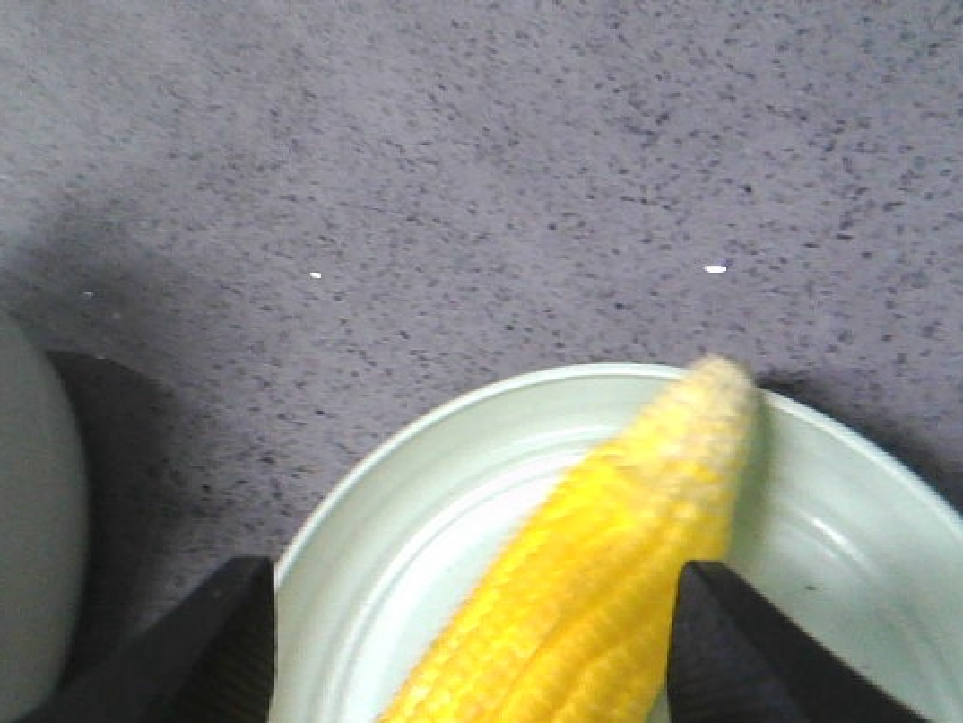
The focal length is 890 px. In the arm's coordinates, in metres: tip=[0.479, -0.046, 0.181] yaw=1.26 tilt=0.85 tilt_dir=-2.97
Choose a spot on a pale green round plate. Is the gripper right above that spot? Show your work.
Pale green round plate: pixel (863, 555)
Spot straight below the gripper: (635, 664)
Offset right in the image ≈ 0.044 m
Offset up in the image ≈ 0.025 m
Image right, in the arm's axes = (cos(yaw), sin(yaw)) = (cos(1.26), sin(1.26)) = (0.306, 0.952)
Image up, in the arm's axes = (-sin(yaw), cos(yaw)) = (-0.952, 0.306)
Move = offset right × image right + offset up × image up = 0.044 × (0.306, 0.952) + 0.025 × (-0.952, 0.306) = (-0.010, 0.050) m
Goal = tip + move = (0.479, -0.046) + (-0.010, 0.050) = (0.469, 0.004) m
Length of the move = √((-0.010)² + 0.050²) = 0.051 m
Lined up (within 0.02 m)? 0.051 ≥ 0.02, so no
